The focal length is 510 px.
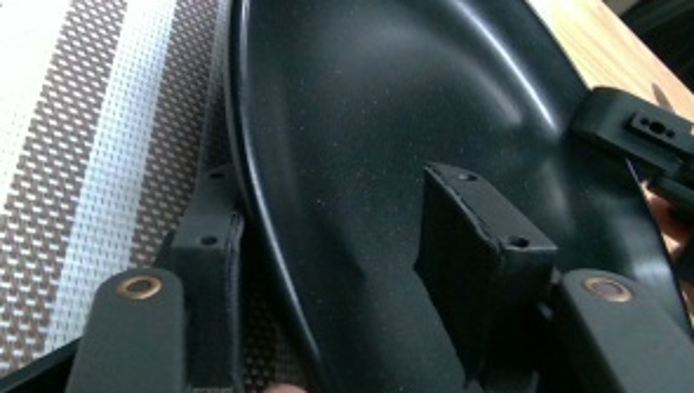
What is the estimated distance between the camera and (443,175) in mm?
96

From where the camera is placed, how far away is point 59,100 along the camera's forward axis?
9.3cm

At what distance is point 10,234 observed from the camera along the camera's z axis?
7.9cm

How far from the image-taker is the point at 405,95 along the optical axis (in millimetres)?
178

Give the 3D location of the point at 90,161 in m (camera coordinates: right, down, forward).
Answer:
(-0.049, -0.007, 0.093)

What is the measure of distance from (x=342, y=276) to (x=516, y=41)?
0.516ft

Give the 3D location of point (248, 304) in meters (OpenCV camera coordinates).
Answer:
(-0.018, 0.019, 0.089)

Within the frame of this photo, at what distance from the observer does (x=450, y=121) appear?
0.631 ft

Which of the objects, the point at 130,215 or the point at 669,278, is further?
the point at 669,278

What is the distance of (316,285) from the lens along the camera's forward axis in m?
0.097

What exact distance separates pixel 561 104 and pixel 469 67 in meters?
0.049

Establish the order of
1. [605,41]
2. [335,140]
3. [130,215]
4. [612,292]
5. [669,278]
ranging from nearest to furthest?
[612,292]
[130,215]
[335,140]
[669,278]
[605,41]

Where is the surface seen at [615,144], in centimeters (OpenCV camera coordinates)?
(10.8, -2.1, 21.9)

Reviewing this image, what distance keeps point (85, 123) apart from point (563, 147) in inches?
7.72

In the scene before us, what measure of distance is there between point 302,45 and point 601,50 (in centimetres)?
34.4

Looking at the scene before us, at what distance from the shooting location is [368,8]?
6.75 inches

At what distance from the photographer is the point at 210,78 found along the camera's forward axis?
0.386 ft

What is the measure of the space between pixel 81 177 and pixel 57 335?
2.9 centimetres

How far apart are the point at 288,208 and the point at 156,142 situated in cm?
3.3

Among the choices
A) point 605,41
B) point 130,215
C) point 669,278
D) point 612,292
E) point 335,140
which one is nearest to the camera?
point 612,292

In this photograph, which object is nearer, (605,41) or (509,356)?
(509,356)

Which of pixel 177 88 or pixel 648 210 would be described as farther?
pixel 648 210

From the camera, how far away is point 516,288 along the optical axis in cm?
7.6
